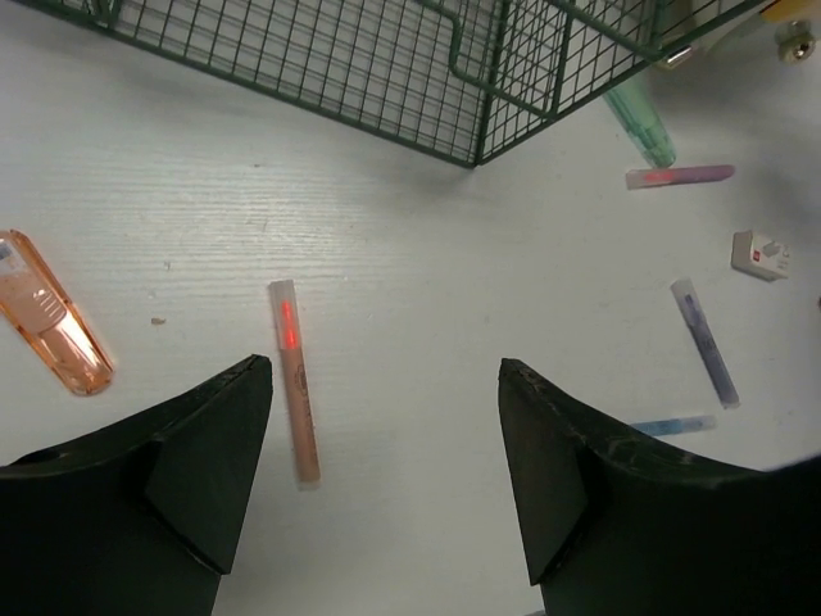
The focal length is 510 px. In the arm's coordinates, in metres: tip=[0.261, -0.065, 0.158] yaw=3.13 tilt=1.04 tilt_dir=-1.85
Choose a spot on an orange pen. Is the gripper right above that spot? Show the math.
Orange pen: pixel (295, 385)
Spot straight below the gripper: (287, 365)
Gap right in the image ≈ 0.005 m
Gap up in the image ≈ -0.011 m
Image right, in the arm's axes = (cos(yaw), sin(yaw)) = (cos(3.13), sin(3.13)) = (-1.000, 0.012)
Image up, in the arm's axes = (-sin(yaw), cos(yaw)) = (-0.012, -1.000)
Move = gap right × image right + gap up × image up = 0.005 × (-1.000, 0.012) + (-0.011) × (-0.012, -1.000) = (-0.005, 0.011) m
Target = tip + move = (0.261, -0.065) + (-0.005, 0.011) = (0.256, -0.054) m
Length of the move = √((-0.005)² + 0.011²) = 0.012 m
Lined up (within 0.02 m)? 0.012 < 0.02, so yes
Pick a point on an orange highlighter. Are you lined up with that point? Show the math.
Orange highlighter: pixel (51, 327)
Spot straight below the gripper: (287, 365)
Gap right in the image ≈ -0.112 m
Gap up in the image ≈ 0.018 m
Image right, in the arm's axes = (cos(yaw), sin(yaw)) = (cos(3.13), sin(3.13)) = (-1.000, 0.012)
Image up, in the arm's axes = (-sin(yaw), cos(yaw)) = (-0.012, -1.000)
Move = gap right × image right + gap up × image up = -0.112 × (-1.000, 0.012) + 0.018 × (-0.012, -1.000) = (0.112, -0.019) m
Target = tip + move = (0.261, -0.065) + (0.112, -0.019) = (0.373, -0.084) m
Length of the move = √(0.112² + (-0.019)²) = 0.114 m
Lined up (within 0.02 m)? 0.114 ≥ 0.02, so no
